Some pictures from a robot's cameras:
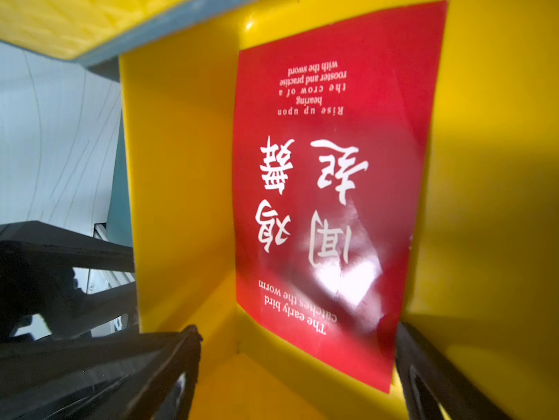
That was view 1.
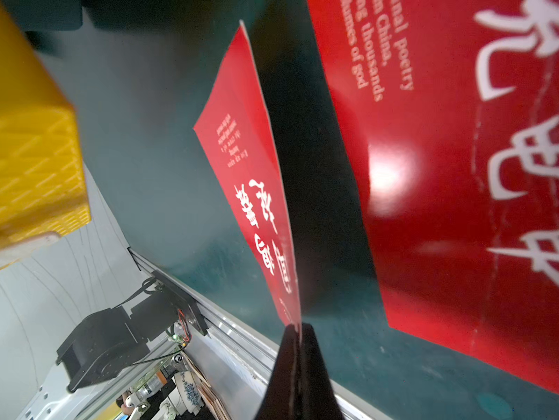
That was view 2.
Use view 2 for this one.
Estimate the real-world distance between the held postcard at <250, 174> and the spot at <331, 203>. 44 mm.
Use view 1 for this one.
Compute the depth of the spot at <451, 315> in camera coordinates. 80 mm.
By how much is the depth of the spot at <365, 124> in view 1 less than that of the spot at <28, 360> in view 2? 479 mm.
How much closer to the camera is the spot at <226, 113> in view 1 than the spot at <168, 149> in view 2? 82 mm.
